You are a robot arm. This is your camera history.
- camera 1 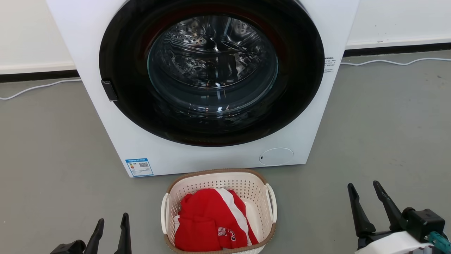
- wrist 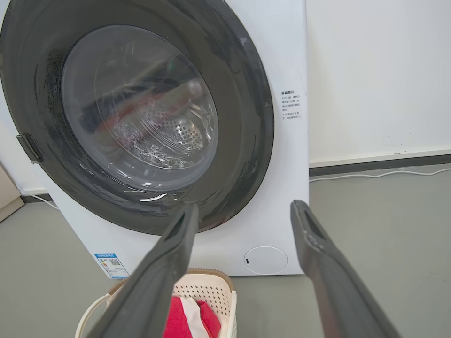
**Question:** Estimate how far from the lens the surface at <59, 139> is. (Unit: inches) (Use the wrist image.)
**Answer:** 20.8 inches.

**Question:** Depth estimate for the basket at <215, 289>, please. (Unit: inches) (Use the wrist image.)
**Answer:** 22.3 inches.

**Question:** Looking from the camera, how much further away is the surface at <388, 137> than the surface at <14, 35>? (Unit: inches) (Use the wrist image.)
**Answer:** 27.5 inches.

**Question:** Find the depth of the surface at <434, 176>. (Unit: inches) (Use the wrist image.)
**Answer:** 40.4 inches.

